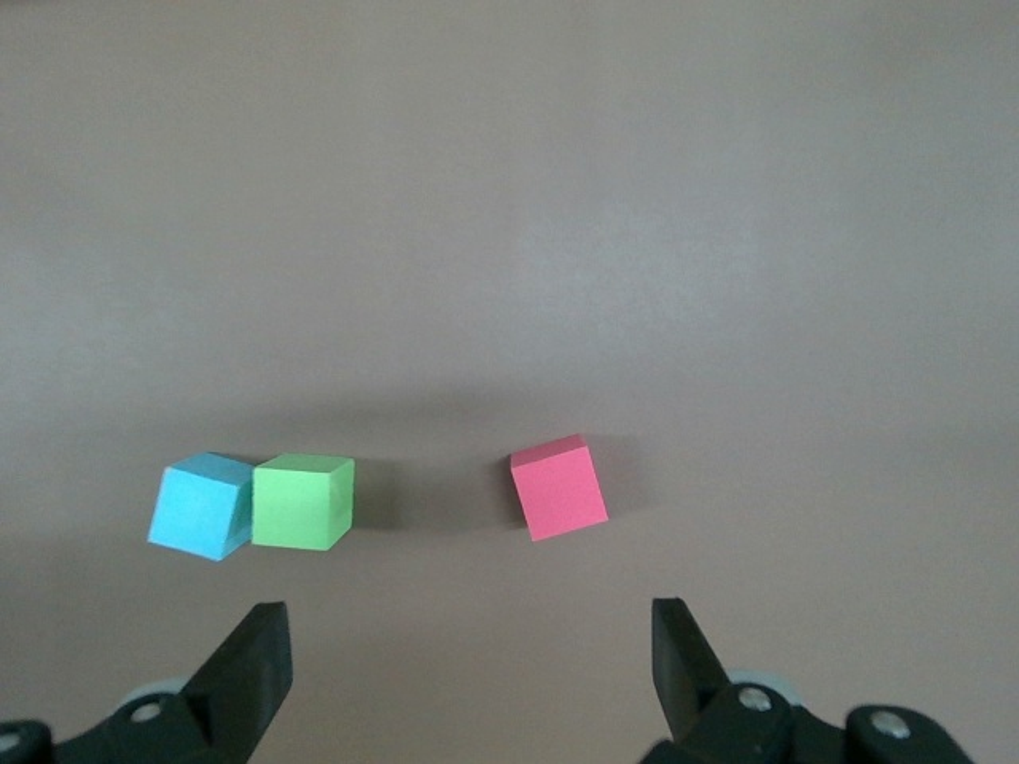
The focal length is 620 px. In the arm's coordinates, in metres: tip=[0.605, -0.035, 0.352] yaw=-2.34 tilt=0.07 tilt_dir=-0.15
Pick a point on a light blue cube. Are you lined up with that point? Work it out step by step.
Light blue cube: pixel (204, 506)
Where the gripper would land: (512, 429)
Error right in the image ≈ -0.235 m
Error up in the image ≈ -0.049 m
Image right, in the arm's axes = (cos(yaw), sin(yaw)) = (cos(-2.34), sin(-2.34)) = (-0.696, -0.718)
Image up, in the arm's axes = (-sin(yaw), cos(yaw)) = (0.718, -0.696)
Move = error right × image right + error up × image up = -0.235 × (-0.696, -0.718) + (-0.049) × (0.718, -0.696) = (0.128, 0.203) m
Goal = tip + move = (0.605, -0.035) + (0.128, 0.203) = (0.733, 0.168) m
Length of the move = √(0.128² + 0.203²) = 0.240 m
Lined up (within 0.02 m)? 0.240 ≥ 0.02, so no
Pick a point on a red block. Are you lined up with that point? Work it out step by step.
Red block: pixel (559, 487)
Where the gripper would land: (512, 429)
Error right in the image ≈ 0.036 m
Error up in the image ≈ -0.037 m
Image right, in the arm's axes = (cos(yaw), sin(yaw)) = (cos(-2.34), sin(-2.34)) = (-0.696, -0.718)
Image up, in the arm's axes = (-sin(yaw), cos(yaw)) = (0.718, -0.696)
Move = error right × image right + error up × image up = 0.036 × (-0.696, -0.718) + (-0.037) × (0.718, -0.696) = (-0.052, 0.000) m
Goal = tip + move = (0.605, -0.035) + (-0.052, 0.000) = (0.553, -0.035) m
Length of the move = √((-0.052)² + 0.000²) = 0.052 m
Lined up (within 0.02 m)? 0.052 ≥ 0.02, so no
